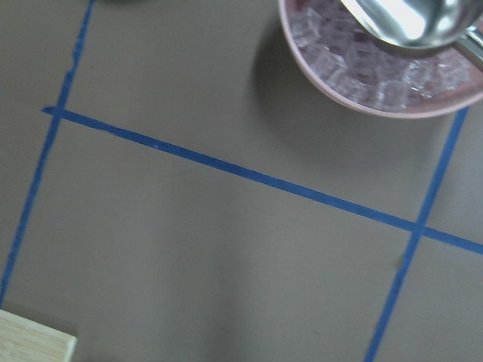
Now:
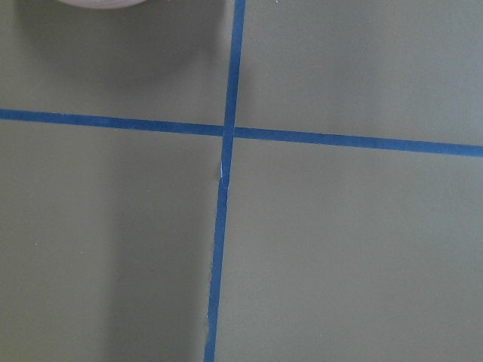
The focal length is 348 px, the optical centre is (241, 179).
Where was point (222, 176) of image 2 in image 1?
[401, 266]
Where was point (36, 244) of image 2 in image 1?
[217, 285]
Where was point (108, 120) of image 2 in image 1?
[311, 192]
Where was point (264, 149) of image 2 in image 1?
[445, 252]
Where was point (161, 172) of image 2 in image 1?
[348, 249]
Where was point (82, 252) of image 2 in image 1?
[257, 301]
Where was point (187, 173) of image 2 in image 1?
[370, 256]
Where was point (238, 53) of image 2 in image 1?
[446, 161]
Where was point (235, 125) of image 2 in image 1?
[426, 225]
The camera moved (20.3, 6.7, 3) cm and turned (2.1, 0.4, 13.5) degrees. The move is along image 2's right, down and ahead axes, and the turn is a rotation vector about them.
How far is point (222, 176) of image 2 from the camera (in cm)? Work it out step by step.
Match in image 1: (401, 266)
Lens distortion: small
Corrected for the turn = (401, 266) rotated by (-2.1, -0.4, -13.5) degrees = (417, 239)
Parallax in x = 417 - 222 = 195 px
Pixels from centre = 417 - 241 = 176 px
Depth = (focal length * move right - pixels from centre * move ahead) / parallax = (348 * 20.3 - 176 * 3) / 195 = (7064.4 - 528) / 195 = 6536.4 / 195 = 33.5 cm
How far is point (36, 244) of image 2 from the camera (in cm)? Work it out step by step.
Match in image 1: (217, 285)
Lens distortion: small
Corrected for the turn = (217, 285) rotated by (-2.1, -0.4, -13.5) degrees = (242, 302)
Parallax in x = 242 - 36 = 206 px
Pixels from centre = 242 - 241 = 1 px
Depth = (focal length * move right - pixels from centre * move ahead) / parallax = (348 * 20.3 - 1 * 3) / 206 = (7064.4 - 3) / 206 = 7061.4 / 206 = 34.3 cm
